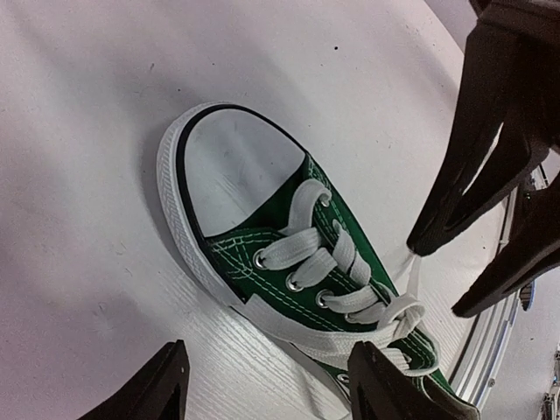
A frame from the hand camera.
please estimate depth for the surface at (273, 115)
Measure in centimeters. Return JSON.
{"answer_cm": 19.3}
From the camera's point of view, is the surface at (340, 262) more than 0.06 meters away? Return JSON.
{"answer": true}
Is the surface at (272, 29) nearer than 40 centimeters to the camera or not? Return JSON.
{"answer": true}
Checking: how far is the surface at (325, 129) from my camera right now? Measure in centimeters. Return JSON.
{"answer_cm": 21.2}
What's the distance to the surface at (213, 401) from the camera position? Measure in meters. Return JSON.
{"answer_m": 0.139}
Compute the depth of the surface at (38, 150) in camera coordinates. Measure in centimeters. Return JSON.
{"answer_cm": 12.4}
